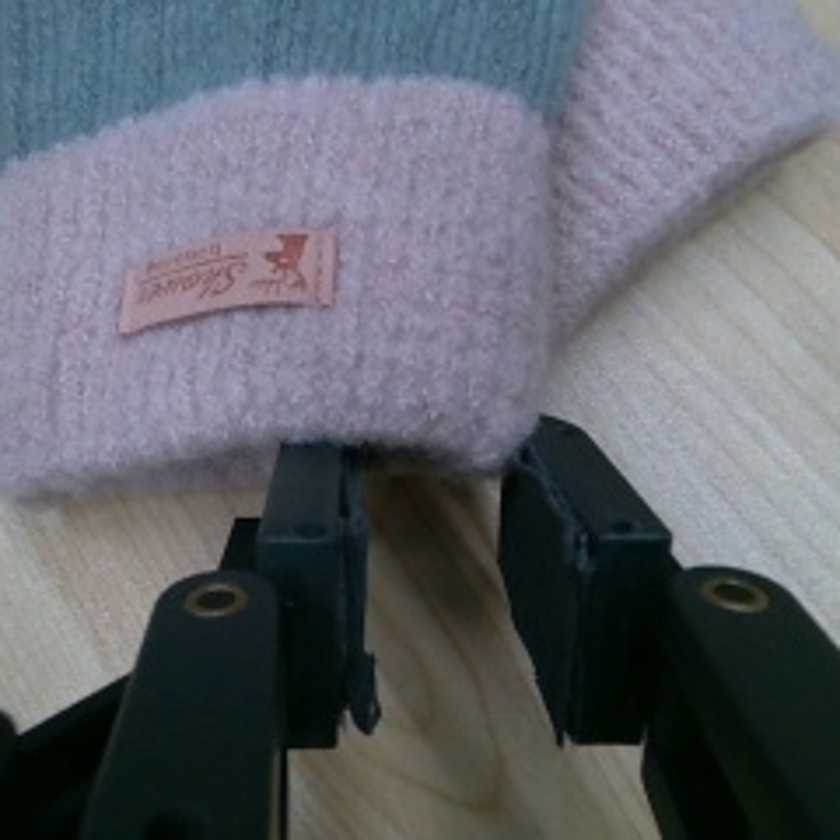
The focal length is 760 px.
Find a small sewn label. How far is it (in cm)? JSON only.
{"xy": [225, 278], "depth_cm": 9.9}
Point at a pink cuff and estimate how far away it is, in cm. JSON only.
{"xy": [232, 369], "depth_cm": 9.7}
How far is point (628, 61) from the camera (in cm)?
11.6
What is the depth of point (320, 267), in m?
0.097
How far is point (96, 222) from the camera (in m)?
0.109
